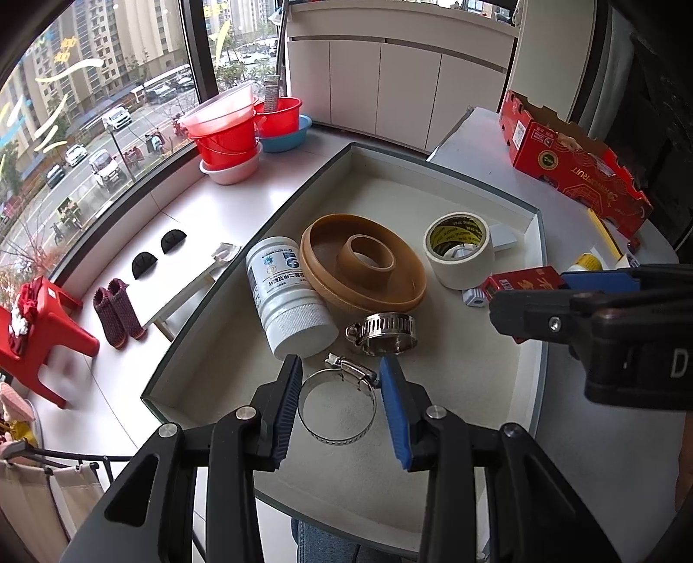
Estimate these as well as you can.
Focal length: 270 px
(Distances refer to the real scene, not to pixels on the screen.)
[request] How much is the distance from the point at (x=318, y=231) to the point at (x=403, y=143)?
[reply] Approx. 133.2 centimetres.
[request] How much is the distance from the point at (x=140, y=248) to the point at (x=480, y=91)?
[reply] Approx. 164.7 centimetres.
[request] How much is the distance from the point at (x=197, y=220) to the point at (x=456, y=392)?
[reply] Approx. 118.9 centimetres.
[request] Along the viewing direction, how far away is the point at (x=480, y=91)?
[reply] Approx. 75.1 centimetres.
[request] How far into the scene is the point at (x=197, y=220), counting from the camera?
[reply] Approx. 102.2 centimetres.
